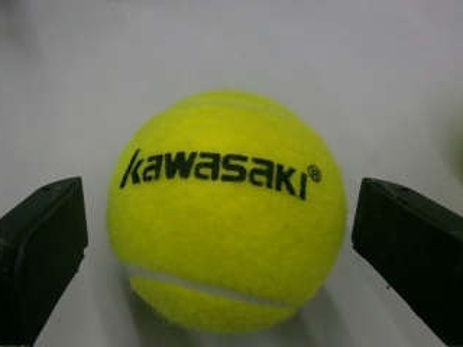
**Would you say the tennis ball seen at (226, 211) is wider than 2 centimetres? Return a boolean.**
True

